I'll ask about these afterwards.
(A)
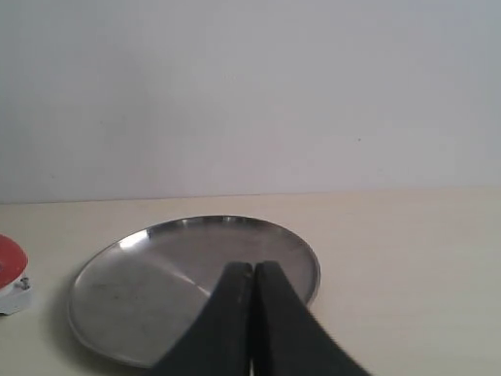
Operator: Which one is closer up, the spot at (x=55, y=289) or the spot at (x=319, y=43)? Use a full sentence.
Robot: Between the spot at (x=55, y=289) and the spot at (x=319, y=43), the one more in the foreground is the spot at (x=55, y=289).
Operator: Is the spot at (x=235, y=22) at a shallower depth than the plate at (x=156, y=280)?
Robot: No.
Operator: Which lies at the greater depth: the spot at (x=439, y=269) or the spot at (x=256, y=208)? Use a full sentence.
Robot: Between the spot at (x=439, y=269) and the spot at (x=256, y=208), the one lying at greater depth is the spot at (x=256, y=208).
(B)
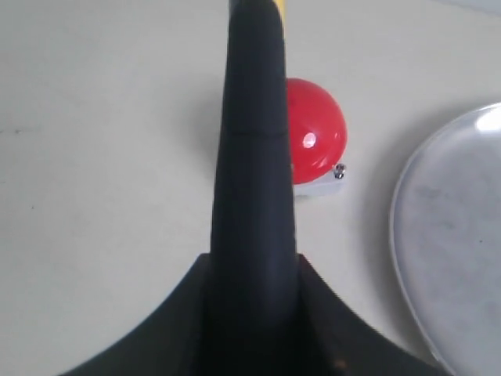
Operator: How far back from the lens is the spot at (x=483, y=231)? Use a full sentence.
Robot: The distance between the lens and the spot at (x=483, y=231) is 27.7 cm.
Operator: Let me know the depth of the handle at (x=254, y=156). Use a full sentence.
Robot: The range from the camera to the handle at (x=254, y=156) is 9.4 cm.
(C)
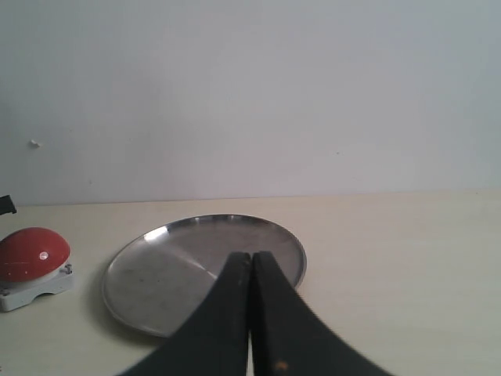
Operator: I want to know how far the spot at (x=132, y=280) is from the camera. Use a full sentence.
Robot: From the viewpoint of this photo, the spot at (x=132, y=280) is 48.5 cm away.
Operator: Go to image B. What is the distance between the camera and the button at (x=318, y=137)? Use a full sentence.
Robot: Looking through the camera, the button at (x=318, y=137) is about 26.2 cm away.
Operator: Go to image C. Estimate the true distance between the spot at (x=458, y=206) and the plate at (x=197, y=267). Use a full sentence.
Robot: The direct distance between the spot at (x=458, y=206) and the plate at (x=197, y=267) works out to 41.9 cm.
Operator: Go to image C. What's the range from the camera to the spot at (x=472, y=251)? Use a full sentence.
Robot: The range from the camera to the spot at (x=472, y=251) is 49.9 cm.
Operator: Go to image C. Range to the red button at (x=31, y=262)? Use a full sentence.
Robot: Relative to the camera, the red button at (x=31, y=262) sits at a depth of 44.8 cm.
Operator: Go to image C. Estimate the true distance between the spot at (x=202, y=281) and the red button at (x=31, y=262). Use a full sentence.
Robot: Measured point to point, the spot at (x=202, y=281) and the red button at (x=31, y=262) are 19.7 cm apart.
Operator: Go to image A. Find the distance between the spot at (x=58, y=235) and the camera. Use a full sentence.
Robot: Looking through the camera, the spot at (x=58, y=235) is about 62.8 cm away.
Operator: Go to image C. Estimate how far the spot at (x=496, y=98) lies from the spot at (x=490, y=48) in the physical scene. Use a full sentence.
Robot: The direct distance between the spot at (x=490, y=48) and the spot at (x=496, y=98) works out to 8.0 cm.
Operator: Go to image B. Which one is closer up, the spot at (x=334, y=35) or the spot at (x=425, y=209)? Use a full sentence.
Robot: Looking at the spot at (x=334, y=35) and the spot at (x=425, y=209), what sits nearer the lens is the spot at (x=425, y=209).
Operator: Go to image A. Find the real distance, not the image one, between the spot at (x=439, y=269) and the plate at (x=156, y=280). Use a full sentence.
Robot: As the crow flies, the spot at (x=439, y=269) to the plate at (x=156, y=280) is 29.4 cm.
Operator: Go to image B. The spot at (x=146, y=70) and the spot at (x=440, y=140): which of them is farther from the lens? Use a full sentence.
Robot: In terms of distance to the camera, between the spot at (x=146, y=70) and the spot at (x=440, y=140) the larger belongs to the spot at (x=146, y=70).
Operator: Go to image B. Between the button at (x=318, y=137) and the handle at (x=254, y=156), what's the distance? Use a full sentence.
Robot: The distance of the button at (x=318, y=137) from the handle at (x=254, y=156) is about 17.5 cm.
